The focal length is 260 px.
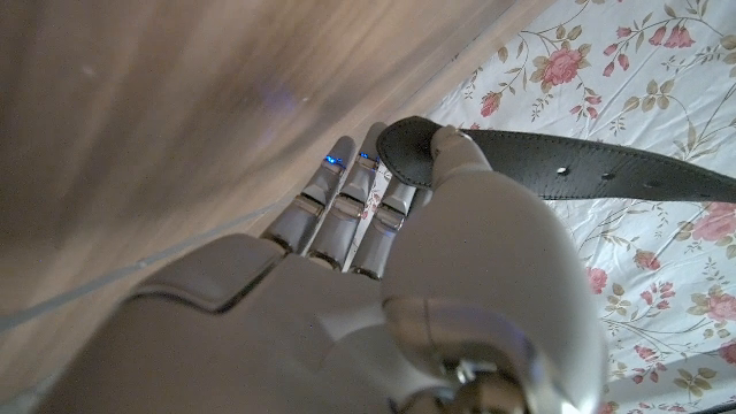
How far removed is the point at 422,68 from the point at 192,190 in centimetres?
19.4

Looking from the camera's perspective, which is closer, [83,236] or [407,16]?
[83,236]

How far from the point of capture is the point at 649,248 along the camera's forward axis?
51.4 cm

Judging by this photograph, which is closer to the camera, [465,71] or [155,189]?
[155,189]

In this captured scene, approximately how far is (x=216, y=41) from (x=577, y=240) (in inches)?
27.01

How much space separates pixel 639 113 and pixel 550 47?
0.19 m

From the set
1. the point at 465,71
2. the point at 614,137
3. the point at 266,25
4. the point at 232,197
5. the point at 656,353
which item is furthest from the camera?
the point at 656,353

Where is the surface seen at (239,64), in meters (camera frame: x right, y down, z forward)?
(-0.040, -0.042, 0.077)

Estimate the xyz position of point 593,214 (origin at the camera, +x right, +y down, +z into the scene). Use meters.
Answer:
(0.454, -0.004, 0.525)

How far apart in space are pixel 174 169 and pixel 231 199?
0.08 meters

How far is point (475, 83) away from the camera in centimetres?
51.5

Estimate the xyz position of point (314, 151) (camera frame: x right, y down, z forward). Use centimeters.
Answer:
(-4.8, -5.0, 21.2)

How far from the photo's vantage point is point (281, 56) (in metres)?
0.09

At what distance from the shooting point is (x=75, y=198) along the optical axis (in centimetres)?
7.8

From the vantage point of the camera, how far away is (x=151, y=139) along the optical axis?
0.08 meters

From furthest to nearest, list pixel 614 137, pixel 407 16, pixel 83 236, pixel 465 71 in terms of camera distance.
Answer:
pixel 614 137, pixel 465 71, pixel 407 16, pixel 83 236

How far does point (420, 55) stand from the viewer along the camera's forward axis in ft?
0.61

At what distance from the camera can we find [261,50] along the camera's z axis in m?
0.08

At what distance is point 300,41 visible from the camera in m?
0.09

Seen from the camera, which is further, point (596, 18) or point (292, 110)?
point (596, 18)

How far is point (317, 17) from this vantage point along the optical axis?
8.2cm

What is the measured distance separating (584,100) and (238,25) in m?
0.61

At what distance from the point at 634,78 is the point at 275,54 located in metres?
0.64
